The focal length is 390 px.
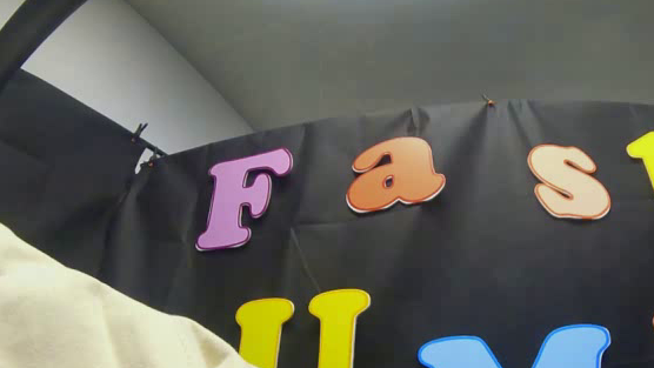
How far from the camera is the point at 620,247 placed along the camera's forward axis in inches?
22.12

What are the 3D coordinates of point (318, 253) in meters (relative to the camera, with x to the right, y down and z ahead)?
(-0.018, 0.165, 0.776)

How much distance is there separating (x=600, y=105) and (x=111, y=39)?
2.193 meters

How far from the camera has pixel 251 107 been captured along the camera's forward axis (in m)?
2.515

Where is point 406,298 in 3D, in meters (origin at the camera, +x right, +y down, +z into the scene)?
(0.146, 0.229, 0.638)

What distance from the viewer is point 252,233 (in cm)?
88.3

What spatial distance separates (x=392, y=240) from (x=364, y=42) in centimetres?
157.5

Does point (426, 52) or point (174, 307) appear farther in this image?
point (426, 52)

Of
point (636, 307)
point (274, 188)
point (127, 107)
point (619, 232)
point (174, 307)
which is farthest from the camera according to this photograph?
point (127, 107)

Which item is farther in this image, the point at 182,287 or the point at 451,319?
the point at 182,287

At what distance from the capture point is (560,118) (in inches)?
33.21

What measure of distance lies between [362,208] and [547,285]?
42.5 centimetres

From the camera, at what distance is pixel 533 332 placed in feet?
1.691

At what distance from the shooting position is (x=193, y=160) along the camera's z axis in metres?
1.181

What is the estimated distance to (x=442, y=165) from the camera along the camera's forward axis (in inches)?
33.06

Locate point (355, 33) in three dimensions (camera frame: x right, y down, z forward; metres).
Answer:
(0.150, -0.940, 1.883)

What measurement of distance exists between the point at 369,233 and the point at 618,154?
0.652 m

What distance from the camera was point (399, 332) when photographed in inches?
23.43

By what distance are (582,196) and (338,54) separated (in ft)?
5.478

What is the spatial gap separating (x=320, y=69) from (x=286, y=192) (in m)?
1.455

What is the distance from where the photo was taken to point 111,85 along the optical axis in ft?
5.677

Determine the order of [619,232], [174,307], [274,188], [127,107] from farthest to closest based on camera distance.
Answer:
[127,107] > [274,188] > [174,307] > [619,232]

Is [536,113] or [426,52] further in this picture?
[426,52]
